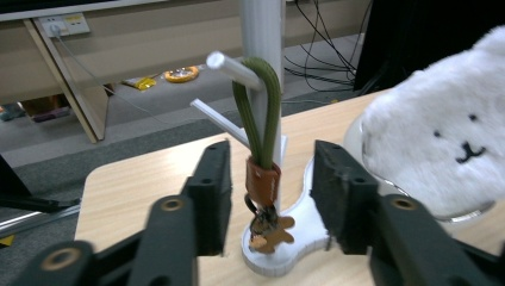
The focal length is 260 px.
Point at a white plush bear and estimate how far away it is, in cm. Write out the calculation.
Position in the image: (442, 136)
Opposite edges: (416, 71), (490, 205)
Size in the image = sqrt((490 - 416)^2 + (205 - 71)^2) = 153 px
Physical size: about 12.7 cm
Depth = focal length * physical size / size in the image = 260 * 12.7 / 153 = 21.6 cm
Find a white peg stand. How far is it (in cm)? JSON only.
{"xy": [262, 24], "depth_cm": 11.9}
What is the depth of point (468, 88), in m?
0.189
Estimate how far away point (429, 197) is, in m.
0.213
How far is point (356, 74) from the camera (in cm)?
152.0
